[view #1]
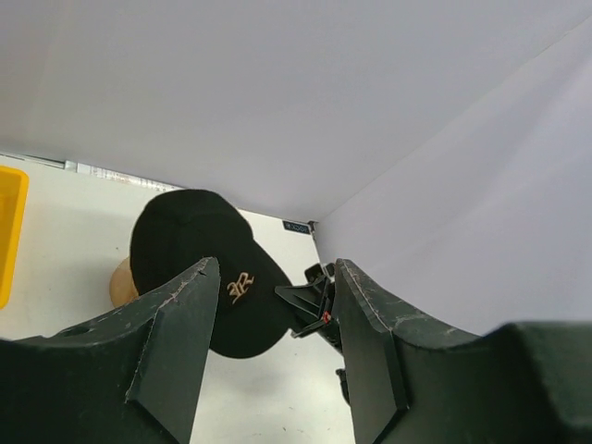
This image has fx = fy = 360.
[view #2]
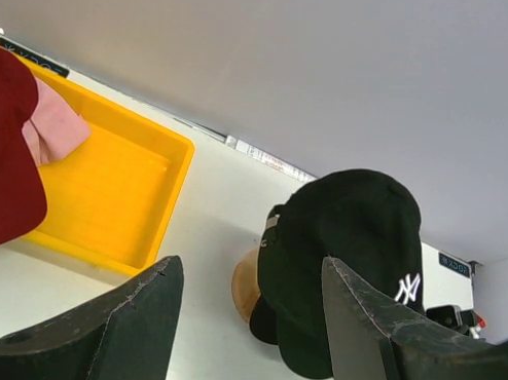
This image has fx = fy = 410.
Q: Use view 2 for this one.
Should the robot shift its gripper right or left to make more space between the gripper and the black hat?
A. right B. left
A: B
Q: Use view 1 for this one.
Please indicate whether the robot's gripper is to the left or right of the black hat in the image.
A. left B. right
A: B
